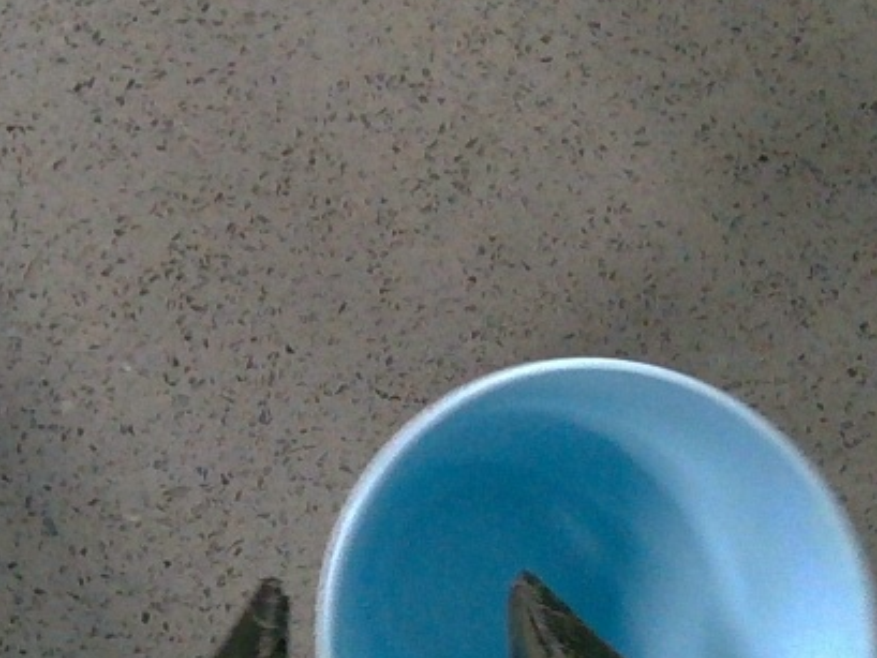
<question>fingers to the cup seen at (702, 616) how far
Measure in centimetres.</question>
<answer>The fingertips are 8.6 centimetres from the cup seen at (702, 616).</answer>
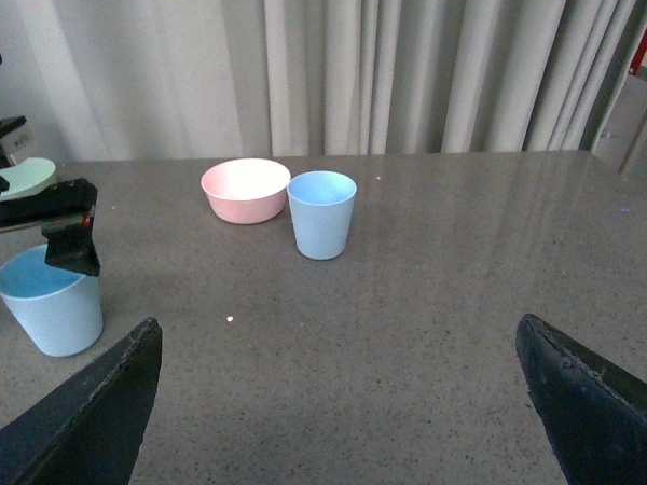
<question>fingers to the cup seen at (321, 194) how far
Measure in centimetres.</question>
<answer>The fingertips are 41.4 centimetres from the cup seen at (321, 194).</answer>
